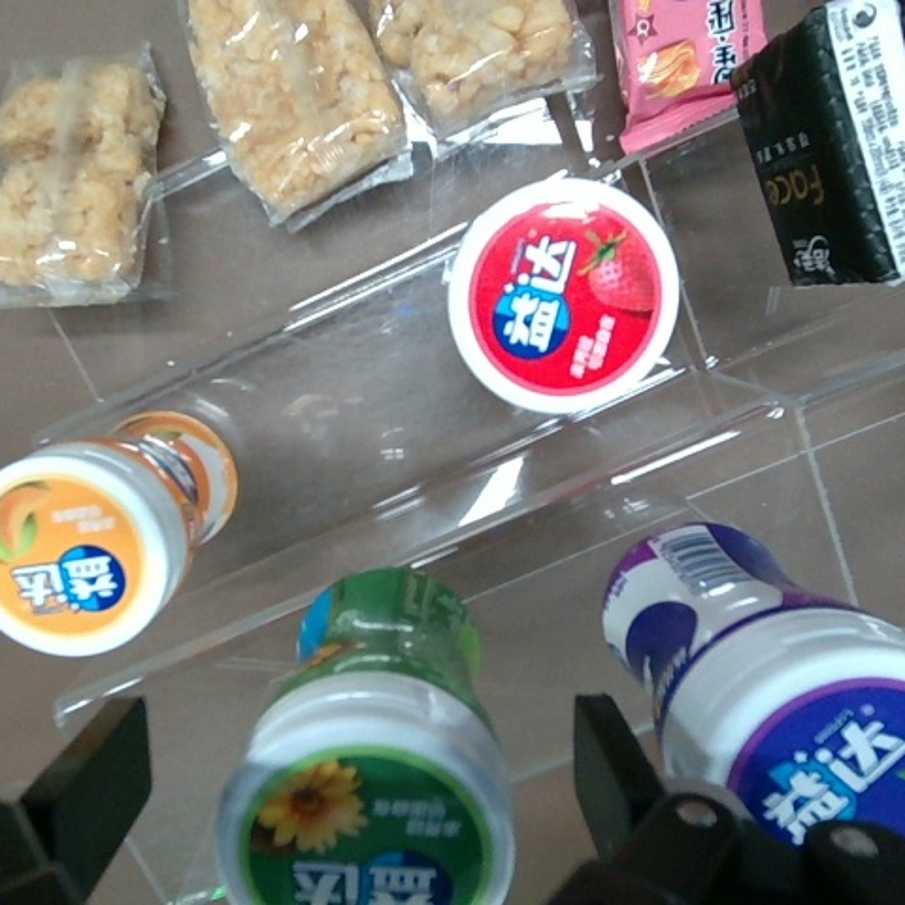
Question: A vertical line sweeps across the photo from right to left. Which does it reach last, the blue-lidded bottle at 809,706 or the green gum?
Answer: the green gum

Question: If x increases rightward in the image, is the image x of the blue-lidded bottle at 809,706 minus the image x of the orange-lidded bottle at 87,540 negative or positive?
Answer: positive

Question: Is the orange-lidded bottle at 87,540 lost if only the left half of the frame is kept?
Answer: no

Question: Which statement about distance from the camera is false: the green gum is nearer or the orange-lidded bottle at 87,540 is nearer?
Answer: the orange-lidded bottle is nearer

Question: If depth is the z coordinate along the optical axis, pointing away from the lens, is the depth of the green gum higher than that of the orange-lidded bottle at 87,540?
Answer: no

